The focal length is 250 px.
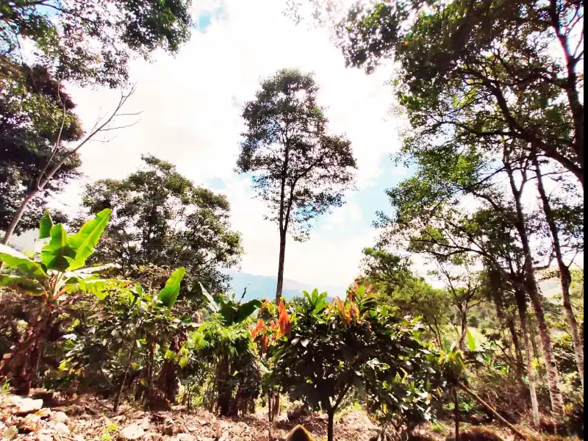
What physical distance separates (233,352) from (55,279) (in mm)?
1450

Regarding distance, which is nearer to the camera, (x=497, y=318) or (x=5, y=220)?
(x=5, y=220)

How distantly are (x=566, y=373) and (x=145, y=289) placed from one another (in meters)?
7.60

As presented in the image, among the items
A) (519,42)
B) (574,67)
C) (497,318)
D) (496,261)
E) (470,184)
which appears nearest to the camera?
(574,67)

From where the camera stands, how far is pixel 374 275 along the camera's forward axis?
8151mm

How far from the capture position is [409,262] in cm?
694

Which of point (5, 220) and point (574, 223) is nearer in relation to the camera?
point (5, 220)

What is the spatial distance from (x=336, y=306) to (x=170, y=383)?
182 centimetres

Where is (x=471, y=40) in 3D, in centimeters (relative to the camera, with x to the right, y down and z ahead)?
(140, -143, 199)

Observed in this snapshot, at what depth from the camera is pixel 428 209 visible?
158 inches

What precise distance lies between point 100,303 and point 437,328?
7370 millimetres

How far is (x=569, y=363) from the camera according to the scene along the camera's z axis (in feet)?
15.6

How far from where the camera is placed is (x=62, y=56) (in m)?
1.90

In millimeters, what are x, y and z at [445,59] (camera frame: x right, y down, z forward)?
(1285, -1374, 2135)

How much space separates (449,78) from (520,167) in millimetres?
1425

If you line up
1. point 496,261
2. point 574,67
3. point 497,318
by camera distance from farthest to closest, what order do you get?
1. point 497,318
2. point 496,261
3. point 574,67

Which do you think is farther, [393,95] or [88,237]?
[393,95]

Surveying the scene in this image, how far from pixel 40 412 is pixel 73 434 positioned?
216 millimetres

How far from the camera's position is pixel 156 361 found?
234 centimetres

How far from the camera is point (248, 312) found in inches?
106

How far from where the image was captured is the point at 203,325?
7.22 feet

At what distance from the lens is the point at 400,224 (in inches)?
192

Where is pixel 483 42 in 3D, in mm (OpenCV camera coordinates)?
(1556, -1460, 2067)
